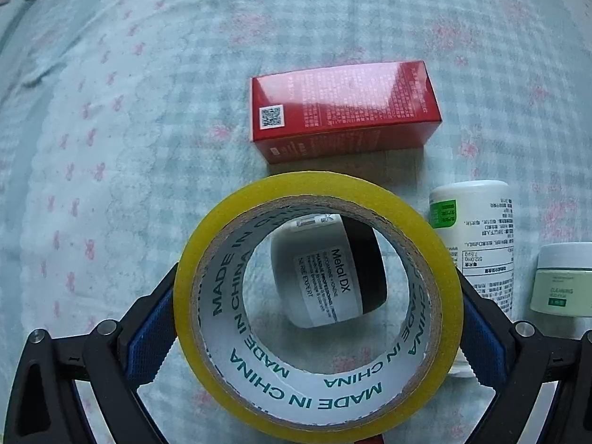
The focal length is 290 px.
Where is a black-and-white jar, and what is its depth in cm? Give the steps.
Position in the image: (329, 270)
Edge pixels: (275, 280), (380, 255)
Span in the image = √((380 - 275)² + (280 - 255)²) = 108 px
True span ≈ 5.0 cm
Depth = focal length · true span / span in the image = 290 · 5.0 / 108 = 13.4 cm
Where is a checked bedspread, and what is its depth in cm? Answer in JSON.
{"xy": [127, 94], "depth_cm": 20.7}
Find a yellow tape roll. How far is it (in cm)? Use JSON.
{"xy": [317, 308], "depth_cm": 12.4}
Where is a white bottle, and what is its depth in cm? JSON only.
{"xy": [478, 227], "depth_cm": 12.9}
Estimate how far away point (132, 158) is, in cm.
19.2
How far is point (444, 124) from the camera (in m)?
0.189
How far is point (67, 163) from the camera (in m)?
0.195
